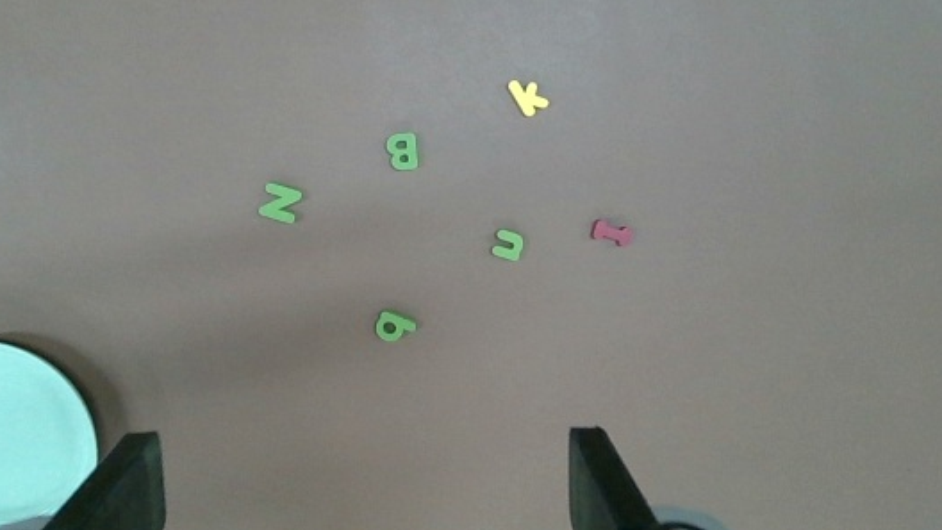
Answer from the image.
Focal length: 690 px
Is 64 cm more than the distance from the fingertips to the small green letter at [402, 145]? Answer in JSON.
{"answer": true}
